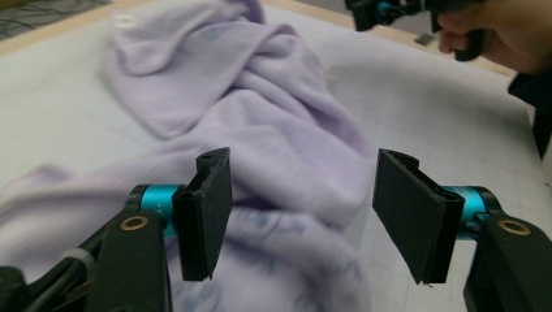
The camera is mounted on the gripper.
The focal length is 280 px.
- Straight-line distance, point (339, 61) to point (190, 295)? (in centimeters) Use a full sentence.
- The vector from point (339, 61) to point (190, 295) has a length of 30.2 cm.
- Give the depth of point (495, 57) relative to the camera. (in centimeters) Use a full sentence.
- The estimated depth of point (495, 57) from the camera is 27.7 cm.
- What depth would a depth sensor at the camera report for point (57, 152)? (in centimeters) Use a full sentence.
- The image puts point (57, 152) at a depth of 20.5 cm.
